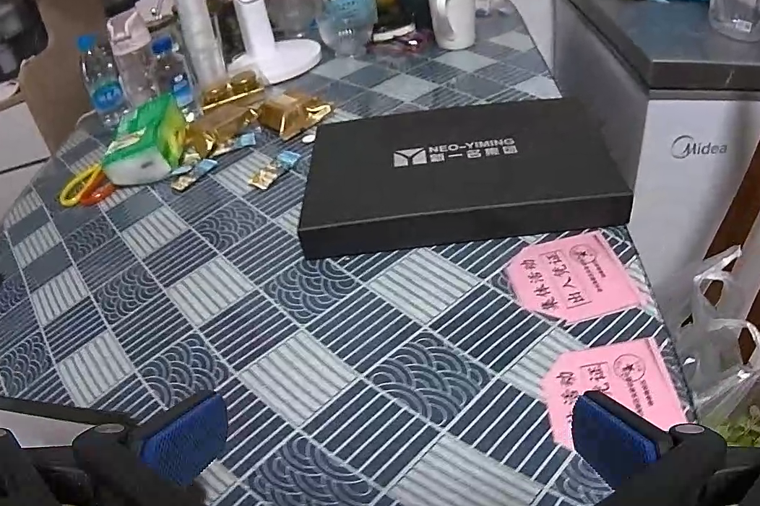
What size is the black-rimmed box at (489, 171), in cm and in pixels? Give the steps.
Physical span ≈ 32.8 cm
Opposite edges: (305, 192), (610, 158)
Apparent span = sqrt((610 - 305)^2 + (192 - 158)^2) = 307 px
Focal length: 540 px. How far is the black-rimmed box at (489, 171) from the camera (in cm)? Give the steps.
Distance = focal length * physical span / apparent span = 540 * 32.8 / 307 = 57.7 cm
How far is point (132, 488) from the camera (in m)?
0.067
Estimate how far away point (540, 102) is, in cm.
63.8
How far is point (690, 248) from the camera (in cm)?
88.9
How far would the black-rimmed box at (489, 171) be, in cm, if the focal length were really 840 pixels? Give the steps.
Distance = focal length * physical span / apparent span = 840 * 32.8 / 307 = 89.7 cm
